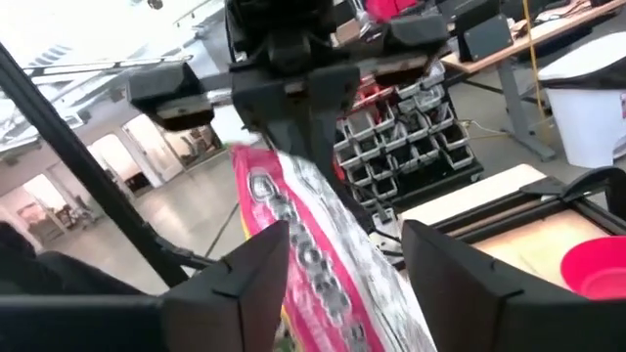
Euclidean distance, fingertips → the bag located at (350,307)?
38 millimetres

